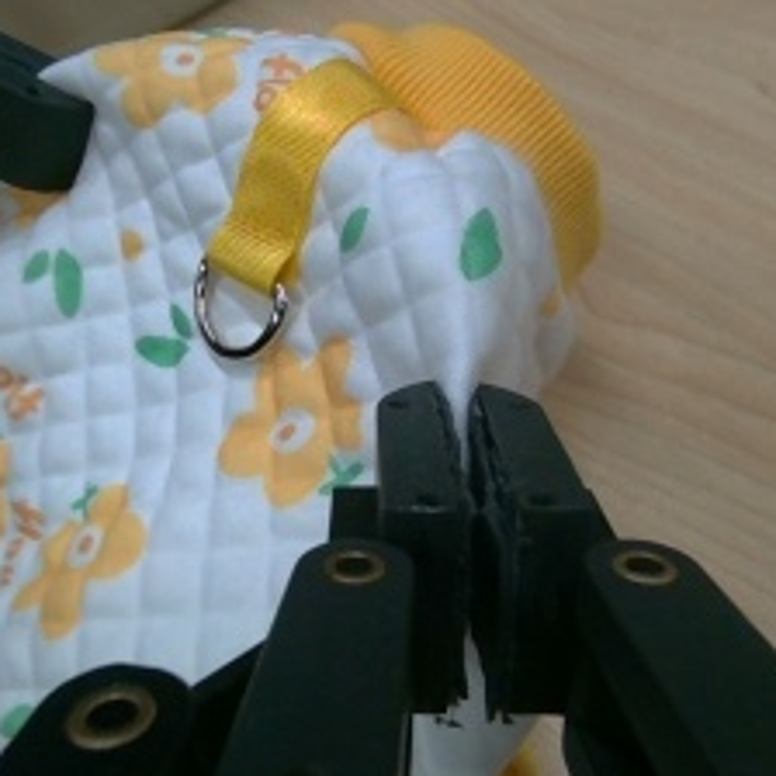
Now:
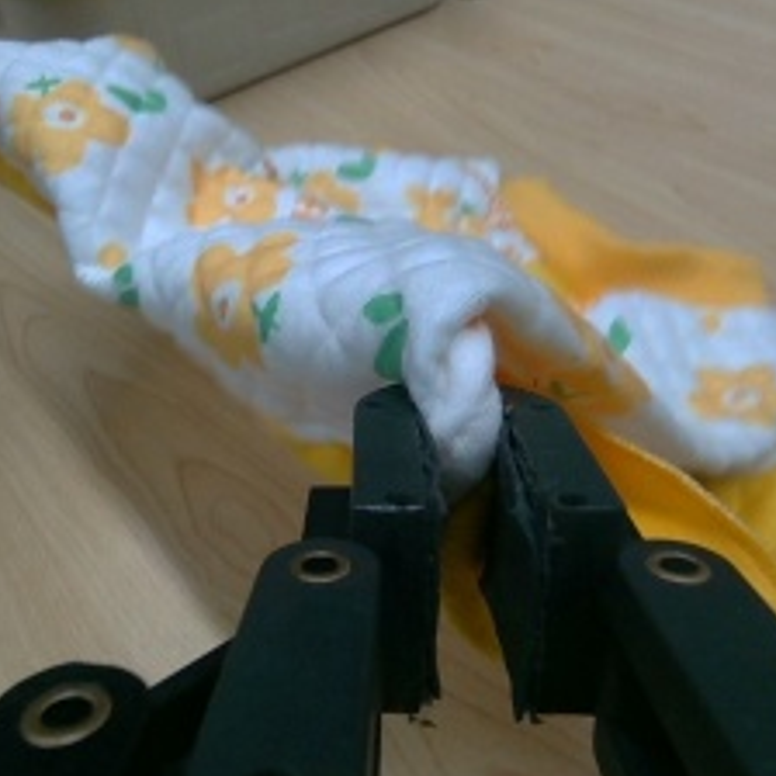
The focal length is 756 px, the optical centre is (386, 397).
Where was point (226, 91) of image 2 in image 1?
[195, 12]
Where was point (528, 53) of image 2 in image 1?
out of view
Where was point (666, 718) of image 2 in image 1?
on the gripper
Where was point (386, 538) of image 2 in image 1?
on the gripper
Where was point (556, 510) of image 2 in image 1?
on the gripper
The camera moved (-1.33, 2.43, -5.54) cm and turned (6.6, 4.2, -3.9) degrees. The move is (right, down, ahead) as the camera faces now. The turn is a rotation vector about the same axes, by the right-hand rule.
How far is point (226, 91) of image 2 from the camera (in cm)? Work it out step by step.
In image 1: (195, 12)
Lens distortion: small
With the camera's turn undone = (195, 12) rotated by (-6.6, -4.2, 3.9) degrees = (169, 96)
Parallax in x = 169 - 226 = -57 px
Pixels from centre = 169 - 386 = -217 px
Depth = (focal length * move right - pixels from centre * move ahead) / parallax = (756 * (-1.33) - (-217) * (-5.54)) / (-57) = (-1005.48 - 1202.18) / (-57) = -2207.66 / (-57) = 38.7 cm
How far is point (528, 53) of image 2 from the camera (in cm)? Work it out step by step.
In image 1: out of view, so can't triangulate
Depth: about 40.5 cm
